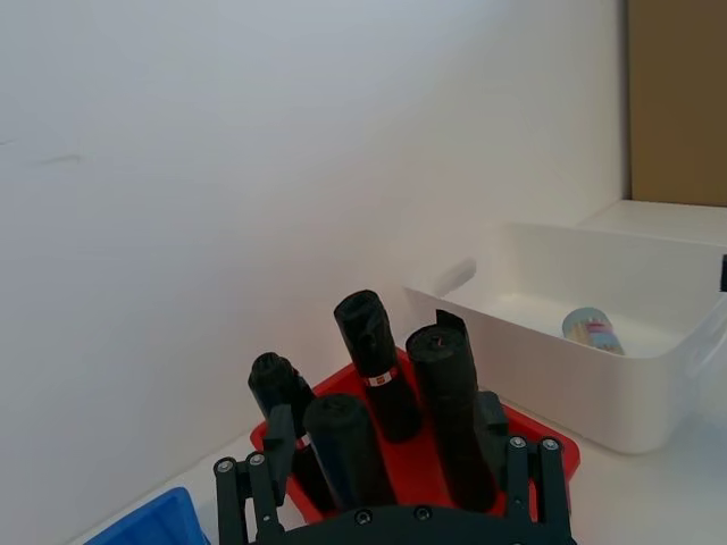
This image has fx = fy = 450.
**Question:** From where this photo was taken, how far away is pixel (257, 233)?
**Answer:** 49.7 cm

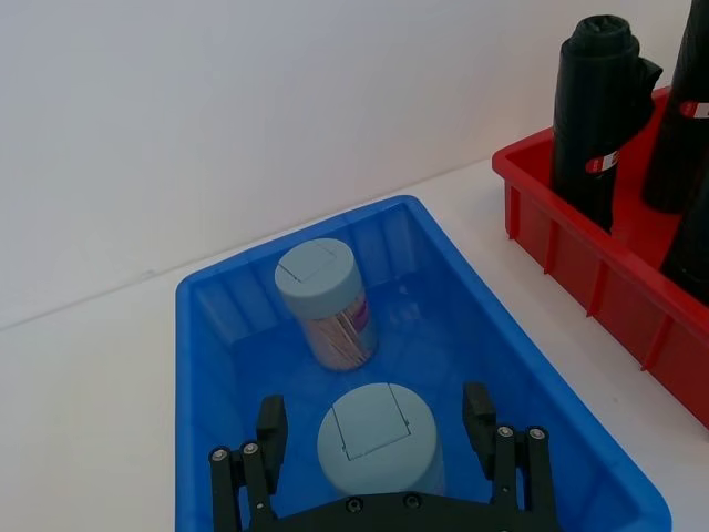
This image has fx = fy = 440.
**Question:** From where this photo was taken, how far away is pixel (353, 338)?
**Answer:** 27.1 cm

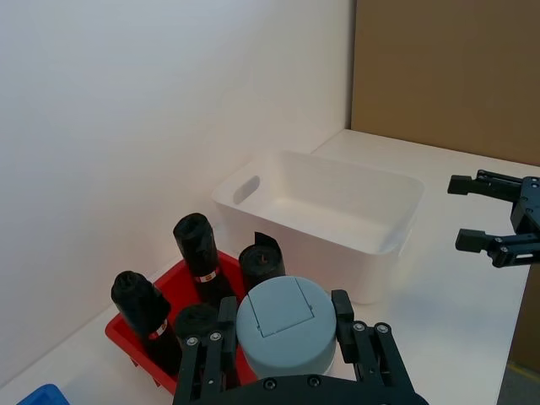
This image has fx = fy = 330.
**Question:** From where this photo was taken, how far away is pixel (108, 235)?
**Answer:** 48.3 cm

